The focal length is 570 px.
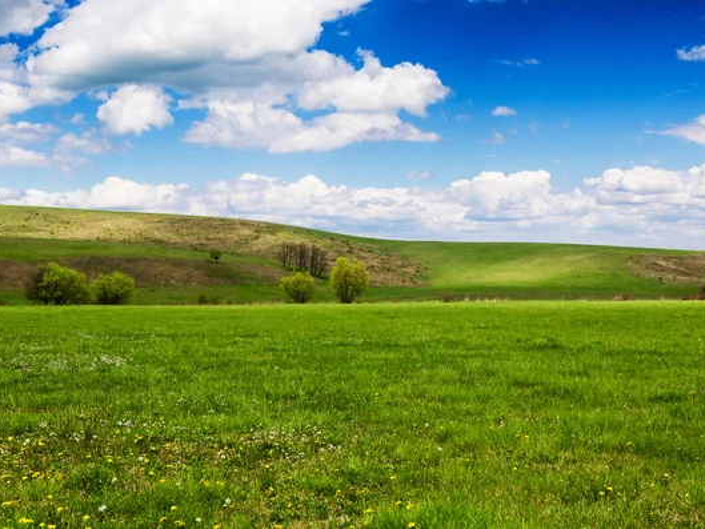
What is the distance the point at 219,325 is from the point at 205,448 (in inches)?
1043

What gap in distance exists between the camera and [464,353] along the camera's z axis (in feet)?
70.3

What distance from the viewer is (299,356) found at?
70.3ft

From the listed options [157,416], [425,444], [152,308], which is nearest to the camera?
[425,444]

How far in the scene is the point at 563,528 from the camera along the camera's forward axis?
7169 millimetres

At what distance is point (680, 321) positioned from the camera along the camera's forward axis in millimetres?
33208

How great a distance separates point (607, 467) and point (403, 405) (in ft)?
16.4

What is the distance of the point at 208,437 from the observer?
1090 centimetres

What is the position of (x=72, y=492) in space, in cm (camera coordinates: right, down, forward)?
(-412, 336, 838)

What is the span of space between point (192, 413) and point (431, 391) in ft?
19.5

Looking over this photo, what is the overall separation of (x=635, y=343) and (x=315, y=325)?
61.1ft

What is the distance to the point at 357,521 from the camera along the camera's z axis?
734 centimetres

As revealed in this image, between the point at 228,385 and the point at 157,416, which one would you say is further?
the point at 228,385

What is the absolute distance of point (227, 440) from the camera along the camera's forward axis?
1081cm

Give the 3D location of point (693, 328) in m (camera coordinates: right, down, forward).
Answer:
(17.43, 3.28, 29.14)

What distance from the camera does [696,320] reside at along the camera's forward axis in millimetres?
33616

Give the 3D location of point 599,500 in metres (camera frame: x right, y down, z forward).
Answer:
(3.49, 3.34, 8.06)

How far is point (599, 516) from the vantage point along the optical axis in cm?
749

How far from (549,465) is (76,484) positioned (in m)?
7.55

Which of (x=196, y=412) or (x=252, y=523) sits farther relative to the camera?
(x=196, y=412)

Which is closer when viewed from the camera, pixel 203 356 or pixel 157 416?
pixel 157 416

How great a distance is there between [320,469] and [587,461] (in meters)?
4.52

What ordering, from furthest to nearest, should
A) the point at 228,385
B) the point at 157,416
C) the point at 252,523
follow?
1. the point at 228,385
2. the point at 157,416
3. the point at 252,523
